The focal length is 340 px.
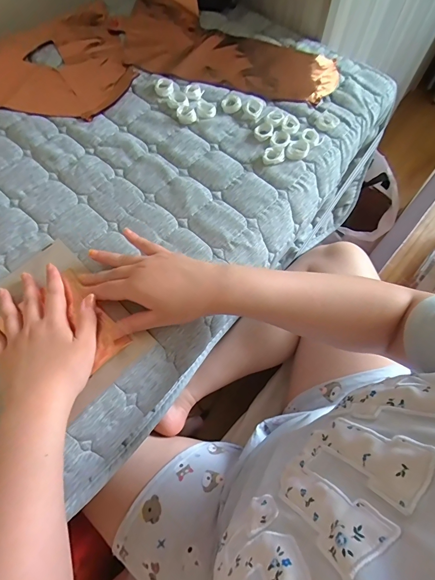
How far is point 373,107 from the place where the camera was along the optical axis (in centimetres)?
53.3

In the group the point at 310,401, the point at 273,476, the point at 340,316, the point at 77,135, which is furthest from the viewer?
the point at 310,401

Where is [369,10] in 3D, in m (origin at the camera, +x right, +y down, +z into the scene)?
(0.292, -0.537, 0.645)

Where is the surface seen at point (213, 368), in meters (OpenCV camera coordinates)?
(-0.007, 0.146, 0.621)

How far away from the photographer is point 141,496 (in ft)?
1.656

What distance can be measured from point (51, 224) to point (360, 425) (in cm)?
43.2

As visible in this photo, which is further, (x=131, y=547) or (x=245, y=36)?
(x=245, y=36)

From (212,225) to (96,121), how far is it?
0.261 meters

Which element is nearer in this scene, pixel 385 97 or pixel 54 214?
pixel 54 214

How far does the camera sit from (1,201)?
1.518 feet

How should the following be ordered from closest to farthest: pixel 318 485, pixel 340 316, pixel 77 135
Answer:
pixel 318 485 < pixel 340 316 < pixel 77 135

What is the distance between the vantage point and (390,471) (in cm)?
23.9

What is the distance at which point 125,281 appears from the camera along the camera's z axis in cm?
36.4

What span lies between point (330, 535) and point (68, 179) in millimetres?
499

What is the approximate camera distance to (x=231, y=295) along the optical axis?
355 millimetres

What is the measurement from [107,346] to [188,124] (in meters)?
0.350

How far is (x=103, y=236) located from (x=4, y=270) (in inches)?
5.04

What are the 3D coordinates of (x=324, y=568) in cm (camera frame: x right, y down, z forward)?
(6.9, 17.8, 21.5)

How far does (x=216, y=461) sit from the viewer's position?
0.551 meters

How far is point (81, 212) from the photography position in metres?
0.455

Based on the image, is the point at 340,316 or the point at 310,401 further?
the point at 310,401

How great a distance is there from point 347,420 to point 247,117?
44.5 centimetres

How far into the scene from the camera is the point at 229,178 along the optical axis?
1.544 feet
